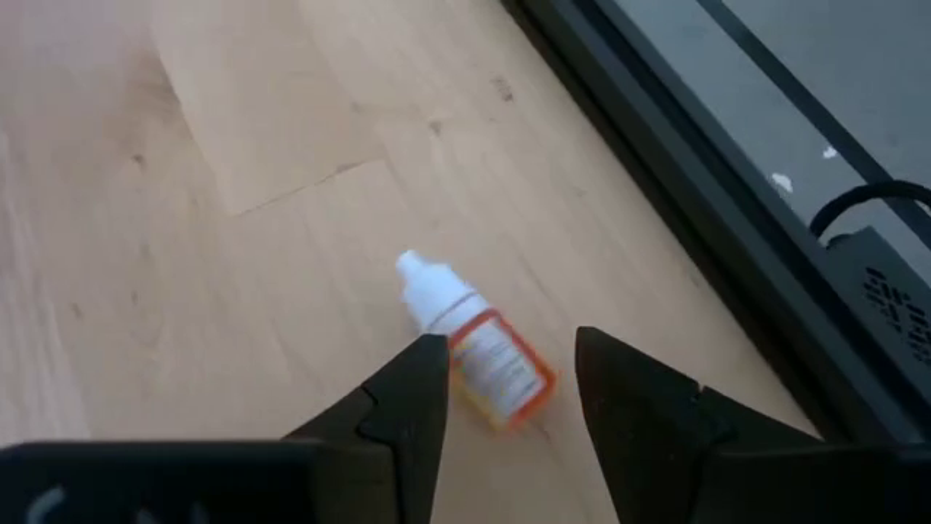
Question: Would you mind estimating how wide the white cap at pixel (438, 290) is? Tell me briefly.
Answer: roughly 0.014 m

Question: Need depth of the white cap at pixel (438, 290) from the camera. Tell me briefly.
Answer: That's 0.114 m.

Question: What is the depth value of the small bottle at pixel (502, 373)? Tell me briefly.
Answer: Close to 0.104 m.

